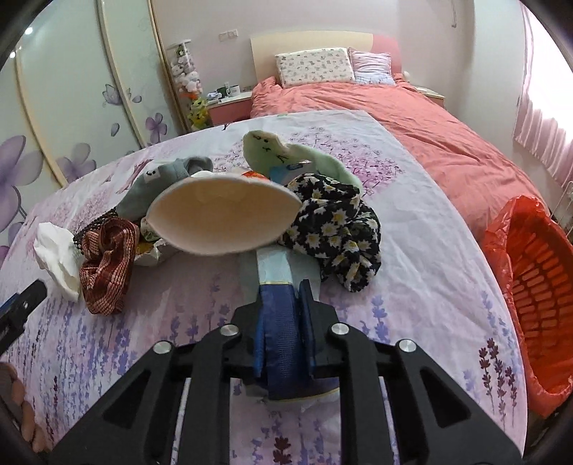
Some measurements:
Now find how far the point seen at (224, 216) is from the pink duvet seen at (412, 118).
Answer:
~1353 mm
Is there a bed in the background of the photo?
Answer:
Yes, there is.
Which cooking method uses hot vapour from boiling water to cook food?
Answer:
Steaming
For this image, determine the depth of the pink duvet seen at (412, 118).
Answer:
~1013 mm
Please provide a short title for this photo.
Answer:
Robot gripper above assorted fabric items
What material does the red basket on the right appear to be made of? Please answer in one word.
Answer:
Plastic
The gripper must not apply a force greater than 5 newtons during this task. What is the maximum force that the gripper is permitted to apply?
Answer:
5 newtons
